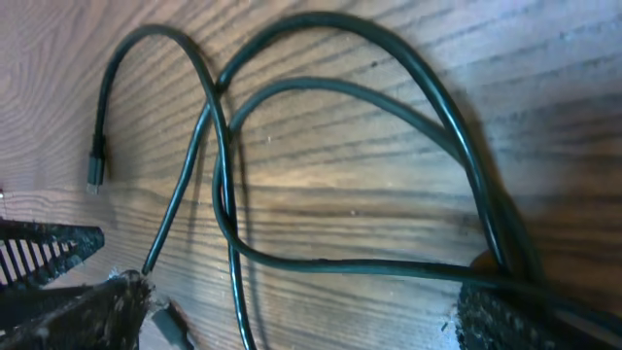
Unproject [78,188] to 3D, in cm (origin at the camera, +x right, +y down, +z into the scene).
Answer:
(-19.2, 1.2, 26.1)

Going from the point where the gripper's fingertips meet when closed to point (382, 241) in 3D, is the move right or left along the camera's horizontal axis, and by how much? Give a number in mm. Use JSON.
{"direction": "right", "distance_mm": 26}

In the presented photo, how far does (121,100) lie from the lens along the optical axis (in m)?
0.198

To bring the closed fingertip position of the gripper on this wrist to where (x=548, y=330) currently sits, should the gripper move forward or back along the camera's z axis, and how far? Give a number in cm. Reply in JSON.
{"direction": "back", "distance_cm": 3.1}

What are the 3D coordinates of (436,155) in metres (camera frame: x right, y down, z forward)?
(0.039, -0.006, 0.096)

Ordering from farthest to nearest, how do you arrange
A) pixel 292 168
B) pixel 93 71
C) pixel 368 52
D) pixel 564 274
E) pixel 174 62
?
pixel 93 71 → pixel 174 62 → pixel 292 168 → pixel 368 52 → pixel 564 274

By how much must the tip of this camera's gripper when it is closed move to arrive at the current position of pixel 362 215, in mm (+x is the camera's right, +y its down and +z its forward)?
(20, -20, 19)

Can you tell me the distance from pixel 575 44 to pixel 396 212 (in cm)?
6.4

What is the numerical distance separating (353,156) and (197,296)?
0.436 ft

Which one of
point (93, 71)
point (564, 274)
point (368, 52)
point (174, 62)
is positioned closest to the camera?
point (564, 274)

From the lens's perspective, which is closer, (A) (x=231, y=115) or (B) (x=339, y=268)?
(B) (x=339, y=268)

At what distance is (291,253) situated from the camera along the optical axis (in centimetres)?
13.6

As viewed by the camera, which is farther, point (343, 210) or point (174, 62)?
point (174, 62)

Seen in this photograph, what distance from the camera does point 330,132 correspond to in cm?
11.6

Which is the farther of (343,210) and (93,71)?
(93,71)

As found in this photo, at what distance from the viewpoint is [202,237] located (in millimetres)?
171

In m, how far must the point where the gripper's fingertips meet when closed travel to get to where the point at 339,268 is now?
0.029

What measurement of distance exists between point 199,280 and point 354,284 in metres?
0.101

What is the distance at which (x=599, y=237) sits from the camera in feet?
0.253

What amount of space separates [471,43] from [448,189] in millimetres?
42

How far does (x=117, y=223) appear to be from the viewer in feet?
0.753

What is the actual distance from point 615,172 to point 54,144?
0.360m

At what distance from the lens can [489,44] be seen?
84 mm

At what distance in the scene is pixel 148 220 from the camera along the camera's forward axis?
202mm

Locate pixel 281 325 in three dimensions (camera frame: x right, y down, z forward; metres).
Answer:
(-0.013, 0.071, 0.147)

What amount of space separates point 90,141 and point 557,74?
0.273 m

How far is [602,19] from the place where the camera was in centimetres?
7.1
